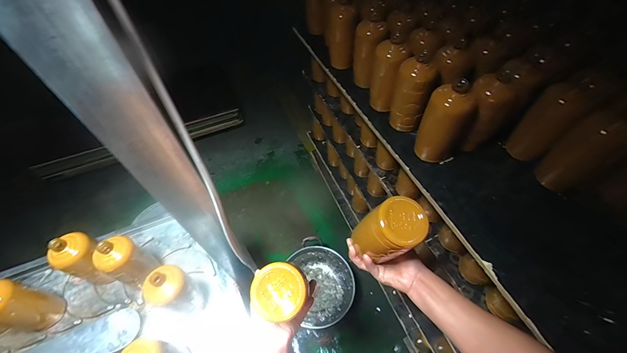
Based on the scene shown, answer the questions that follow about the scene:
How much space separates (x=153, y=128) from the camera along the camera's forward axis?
261 mm

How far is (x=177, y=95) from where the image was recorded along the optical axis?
5.480 feet

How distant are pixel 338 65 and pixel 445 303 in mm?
681

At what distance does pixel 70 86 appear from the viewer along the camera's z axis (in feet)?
0.668

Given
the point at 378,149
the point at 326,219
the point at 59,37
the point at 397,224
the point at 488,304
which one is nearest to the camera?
the point at 59,37

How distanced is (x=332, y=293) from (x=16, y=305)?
991 millimetres

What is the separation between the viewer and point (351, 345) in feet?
4.051

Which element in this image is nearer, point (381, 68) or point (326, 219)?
point (381, 68)

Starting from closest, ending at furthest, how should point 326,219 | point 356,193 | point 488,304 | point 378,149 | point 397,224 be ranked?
point 397,224, point 488,304, point 378,149, point 356,193, point 326,219

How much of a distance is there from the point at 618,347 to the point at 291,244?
4.016ft

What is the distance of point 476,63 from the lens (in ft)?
2.269

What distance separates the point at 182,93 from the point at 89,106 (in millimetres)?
1643

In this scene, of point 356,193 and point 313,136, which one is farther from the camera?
point 313,136

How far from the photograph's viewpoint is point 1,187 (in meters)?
1.612

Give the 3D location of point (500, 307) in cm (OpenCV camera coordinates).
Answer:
(40.6, 28.4, 59.4)

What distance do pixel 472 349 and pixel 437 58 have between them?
0.571 metres

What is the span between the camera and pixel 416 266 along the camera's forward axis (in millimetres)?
483

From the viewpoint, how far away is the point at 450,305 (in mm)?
433

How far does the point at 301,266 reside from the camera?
1299 mm

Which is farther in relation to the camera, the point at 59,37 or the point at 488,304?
the point at 488,304

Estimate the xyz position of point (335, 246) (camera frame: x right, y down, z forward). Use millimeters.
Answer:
(118, 375, 1477)

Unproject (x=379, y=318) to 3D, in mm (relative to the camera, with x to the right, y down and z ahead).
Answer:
(318, 684, 1321)

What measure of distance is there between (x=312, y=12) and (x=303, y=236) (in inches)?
42.08
